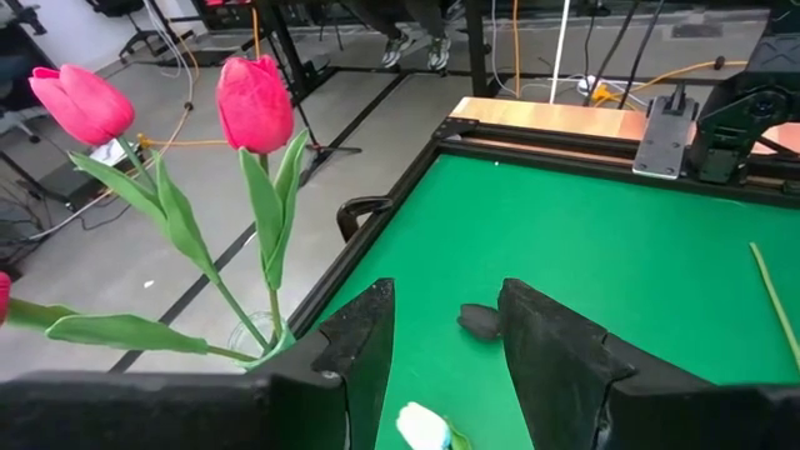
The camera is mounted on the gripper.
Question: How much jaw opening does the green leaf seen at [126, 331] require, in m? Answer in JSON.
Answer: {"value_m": 0.018}

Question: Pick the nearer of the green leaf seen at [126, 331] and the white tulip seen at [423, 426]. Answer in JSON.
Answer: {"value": "green leaf"}

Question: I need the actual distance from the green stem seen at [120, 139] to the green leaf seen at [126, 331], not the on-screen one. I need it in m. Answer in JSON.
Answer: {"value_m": 0.125}

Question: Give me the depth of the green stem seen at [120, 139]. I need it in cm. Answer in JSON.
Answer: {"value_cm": 25.6}

